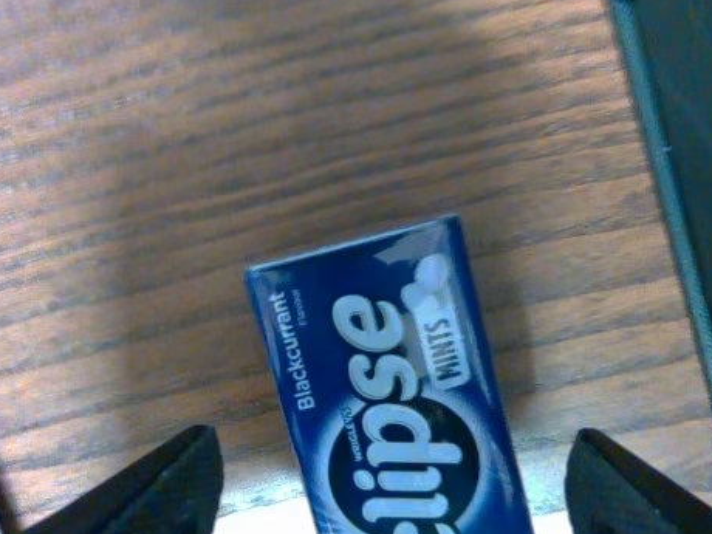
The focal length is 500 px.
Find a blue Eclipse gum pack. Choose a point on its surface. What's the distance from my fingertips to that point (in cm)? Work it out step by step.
Where the fingertips would meet: at (385, 454), depth ≈ 9.5 cm
Blue Eclipse gum pack: at (367, 311), depth ≈ 8.4 cm
Ahead = object depth - fingertip depth = 8.4 - 9.5 = -1.1 cm
Right of the fingertips ≈ -0.3 cm
Down from the fingertips ≈ -2.8 cm
Straight-line distance = √(ahead² + right² + down²) = √((-1.1)² + (-0.3)² + (-2.8)²) = 3.0 cm
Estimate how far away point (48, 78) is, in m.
0.101
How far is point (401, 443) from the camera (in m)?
0.086
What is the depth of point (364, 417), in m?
0.085
